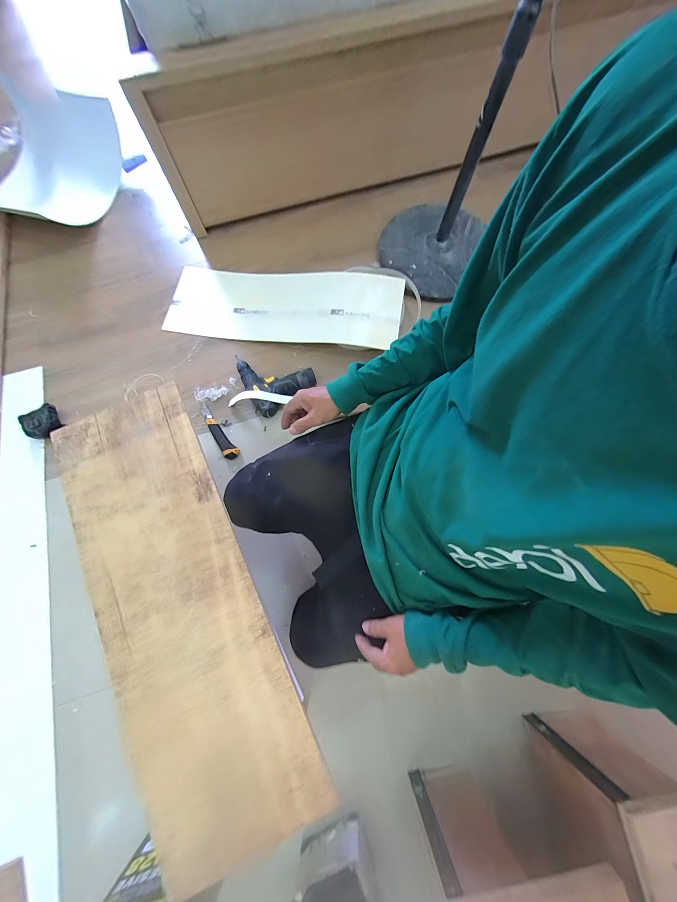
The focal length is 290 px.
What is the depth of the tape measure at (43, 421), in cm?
81.5
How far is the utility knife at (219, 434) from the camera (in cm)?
82.7
